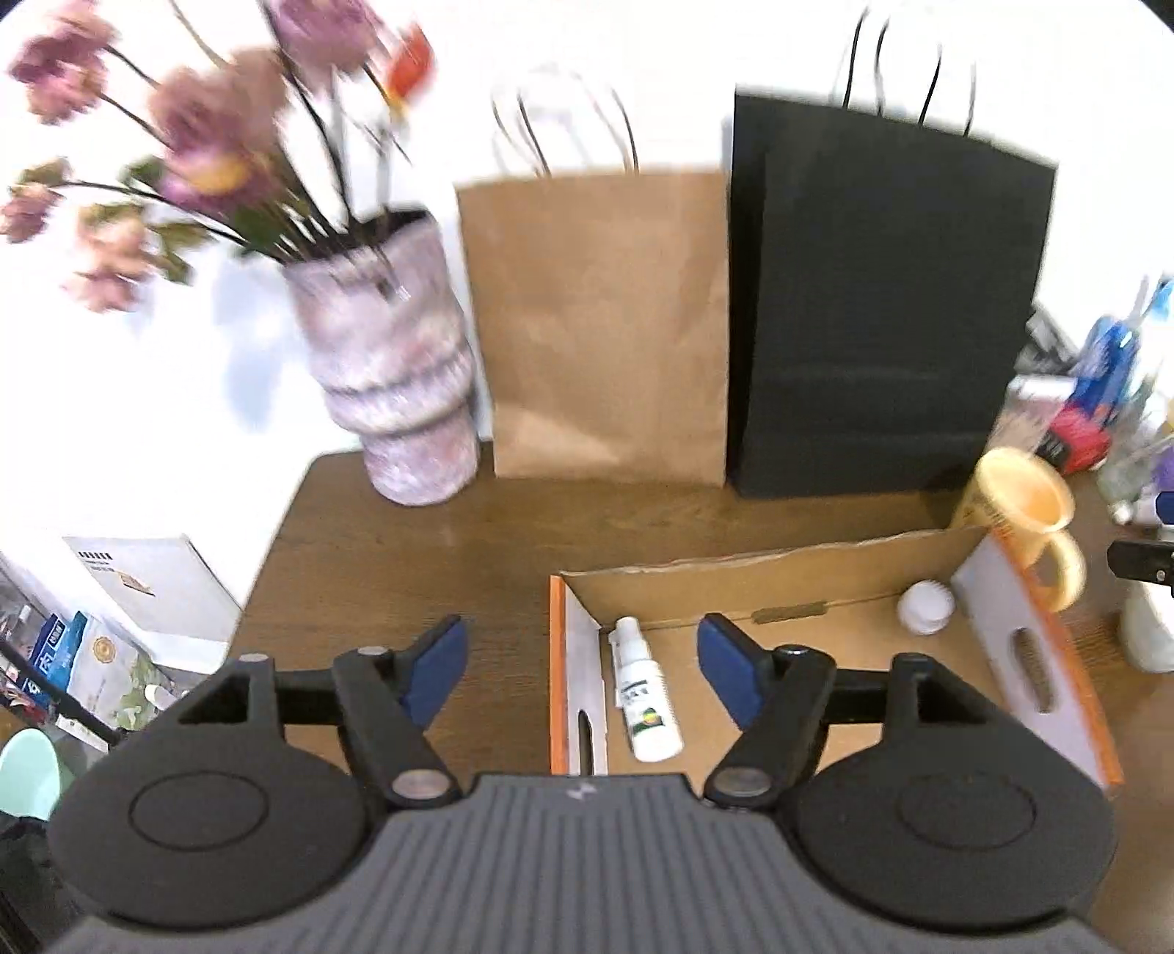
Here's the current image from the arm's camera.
With the camera at the origin and axes x right, y down, z forward, what are the coordinates of the white spray bottle in millimetres? Answer: (40, 141, 294)
